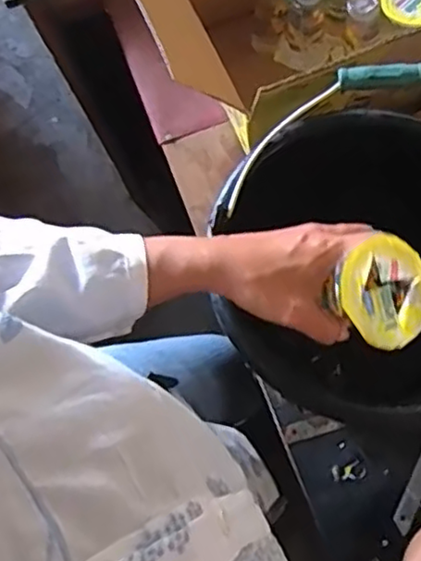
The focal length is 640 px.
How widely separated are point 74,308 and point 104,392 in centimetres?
14.7

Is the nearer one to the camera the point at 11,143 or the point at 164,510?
the point at 164,510

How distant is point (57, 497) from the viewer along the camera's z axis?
0.859ft

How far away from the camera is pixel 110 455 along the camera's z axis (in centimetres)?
28.2

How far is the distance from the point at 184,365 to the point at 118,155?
52.1 centimetres

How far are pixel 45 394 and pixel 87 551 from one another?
2.42 inches

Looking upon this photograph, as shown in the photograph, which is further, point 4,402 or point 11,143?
point 11,143

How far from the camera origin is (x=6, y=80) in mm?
1712

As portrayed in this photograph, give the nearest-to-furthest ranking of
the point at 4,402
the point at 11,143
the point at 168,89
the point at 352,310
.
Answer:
the point at 4,402
the point at 352,310
the point at 168,89
the point at 11,143

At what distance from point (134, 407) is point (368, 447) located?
0.461m

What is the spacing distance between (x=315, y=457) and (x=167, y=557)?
1.479 feet

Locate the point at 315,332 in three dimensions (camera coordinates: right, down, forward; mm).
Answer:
(74, 35, 451)

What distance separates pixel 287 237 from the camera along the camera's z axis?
0.456 metres

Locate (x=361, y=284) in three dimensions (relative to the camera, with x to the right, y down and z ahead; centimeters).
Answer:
(10.2, 0.2, 42.3)

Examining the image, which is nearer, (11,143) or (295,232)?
(295,232)

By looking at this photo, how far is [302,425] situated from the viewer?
2.327 ft

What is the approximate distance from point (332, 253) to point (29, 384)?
240 millimetres

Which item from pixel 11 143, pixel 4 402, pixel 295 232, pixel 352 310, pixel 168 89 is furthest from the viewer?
pixel 11 143

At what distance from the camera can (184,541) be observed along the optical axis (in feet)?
0.941

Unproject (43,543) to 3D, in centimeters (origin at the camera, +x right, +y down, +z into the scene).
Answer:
(-5.8, 9.1, 25.1)

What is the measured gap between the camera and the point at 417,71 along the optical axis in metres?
0.505

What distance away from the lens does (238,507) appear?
1.143 feet

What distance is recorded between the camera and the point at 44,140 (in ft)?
5.332
